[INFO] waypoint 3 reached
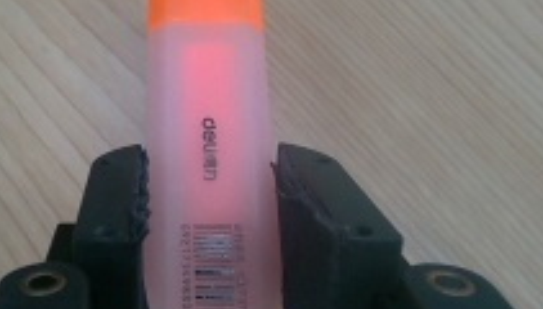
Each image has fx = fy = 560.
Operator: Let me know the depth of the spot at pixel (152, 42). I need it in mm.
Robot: About 92 millimeters.
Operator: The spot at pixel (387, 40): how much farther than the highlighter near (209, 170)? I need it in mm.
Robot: About 92 millimeters.
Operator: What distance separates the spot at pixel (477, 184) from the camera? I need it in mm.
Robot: About 159 millimeters.
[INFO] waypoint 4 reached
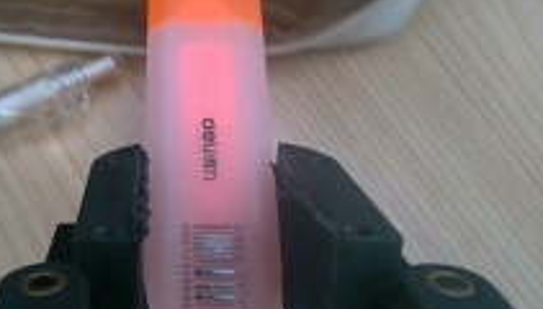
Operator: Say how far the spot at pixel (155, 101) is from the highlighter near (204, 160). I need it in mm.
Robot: About 13 millimeters.
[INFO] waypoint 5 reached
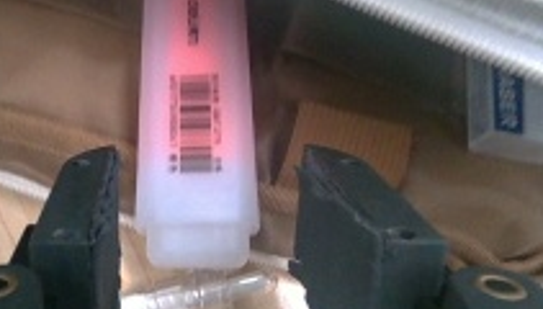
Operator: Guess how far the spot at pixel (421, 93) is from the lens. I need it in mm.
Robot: About 145 millimeters.
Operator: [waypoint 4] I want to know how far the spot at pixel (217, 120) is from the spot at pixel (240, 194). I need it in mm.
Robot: About 12 millimeters.
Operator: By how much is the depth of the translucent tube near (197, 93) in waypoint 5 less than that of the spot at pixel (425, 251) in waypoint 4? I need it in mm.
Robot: 31 millimeters.
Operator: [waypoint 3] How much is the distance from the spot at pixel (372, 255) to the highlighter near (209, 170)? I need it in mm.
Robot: About 26 millimeters.
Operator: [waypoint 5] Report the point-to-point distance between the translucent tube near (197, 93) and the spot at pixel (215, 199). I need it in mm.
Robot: About 25 millimeters.
